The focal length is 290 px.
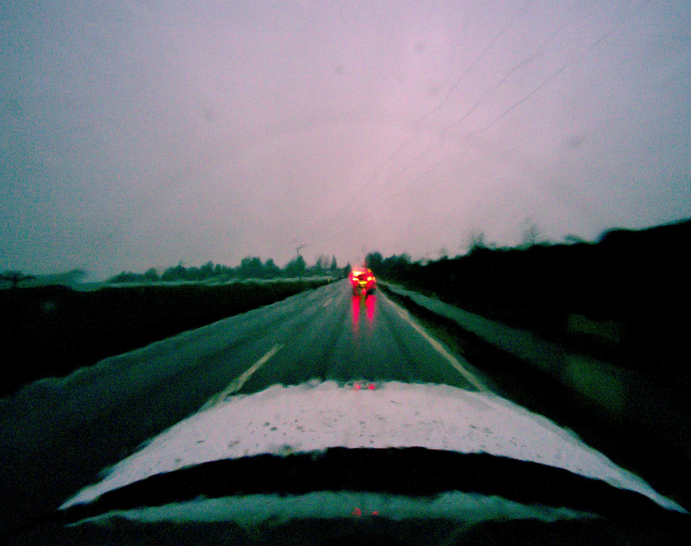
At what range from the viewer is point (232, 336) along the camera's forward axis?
7.80 meters

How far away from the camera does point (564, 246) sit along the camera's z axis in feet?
71.0

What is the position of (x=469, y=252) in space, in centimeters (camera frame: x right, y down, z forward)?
(1869, -312, 4230)

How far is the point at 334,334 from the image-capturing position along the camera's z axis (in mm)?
7411

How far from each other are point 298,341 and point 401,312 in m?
5.48

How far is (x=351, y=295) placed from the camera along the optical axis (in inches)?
878

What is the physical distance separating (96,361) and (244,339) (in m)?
3.05

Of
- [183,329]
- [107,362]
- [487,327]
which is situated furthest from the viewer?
[183,329]

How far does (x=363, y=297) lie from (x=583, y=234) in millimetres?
18313

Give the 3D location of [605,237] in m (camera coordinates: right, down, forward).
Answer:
(17.07, -2.33, 18.20)

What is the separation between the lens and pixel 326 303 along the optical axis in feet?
49.7

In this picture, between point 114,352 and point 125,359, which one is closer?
point 125,359

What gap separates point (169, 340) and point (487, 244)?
41604mm

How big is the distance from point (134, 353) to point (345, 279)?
1638 centimetres

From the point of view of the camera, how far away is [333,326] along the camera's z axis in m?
8.65

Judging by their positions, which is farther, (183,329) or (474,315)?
(474,315)

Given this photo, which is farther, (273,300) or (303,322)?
(273,300)

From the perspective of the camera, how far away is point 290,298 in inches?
843

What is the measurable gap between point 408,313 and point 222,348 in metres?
7.25

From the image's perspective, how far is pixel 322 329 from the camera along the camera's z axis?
8.08m

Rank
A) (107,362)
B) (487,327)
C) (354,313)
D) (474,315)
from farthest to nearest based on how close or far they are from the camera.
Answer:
1. (354,313)
2. (474,315)
3. (487,327)
4. (107,362)

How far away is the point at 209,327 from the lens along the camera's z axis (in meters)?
9.96

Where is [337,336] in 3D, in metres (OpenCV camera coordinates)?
(-0.17, 1.54, 7.13)
